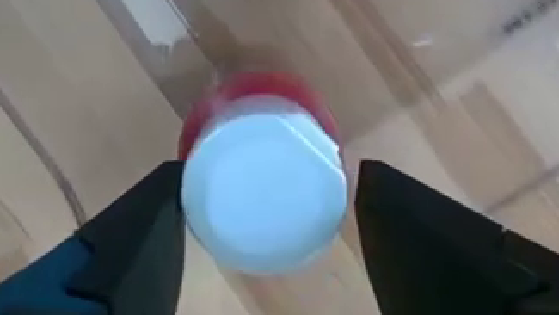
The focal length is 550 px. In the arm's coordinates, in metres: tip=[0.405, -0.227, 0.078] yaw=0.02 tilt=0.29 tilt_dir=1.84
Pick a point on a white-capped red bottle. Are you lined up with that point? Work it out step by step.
White-capped red bottle: at (262, 179)
Spot straight below the gripper: (277, 181)
Gap right in the image ~ -0.003 m
Gap up in the image ~ 0.005 m
Image right, in the arm's axes = (cos(yaw), sin(yaw)) = (cos(0.02), sin(0.02)) = (1.000, 0.020)
Image up, in the arm's axes = (-sin(yaw), cos(yaw)) = (-0.020, 1.000)
Move = gap right * image right + gap up * image up = -0.003 * (1.000, 0.020) + 0.005 * (-0.020, 1.000) = (-0.003, 0.005) m
Goal = tip + move = (0.405, -0.227) + (-0.003, 0.005) = (0.402, -0.222) m
Distance to move = sqrt((-0.003)**2 + 0.005**2) = 0.006 m
Lined up (within 0.02 m)? 0.006 < 0.02, so yes
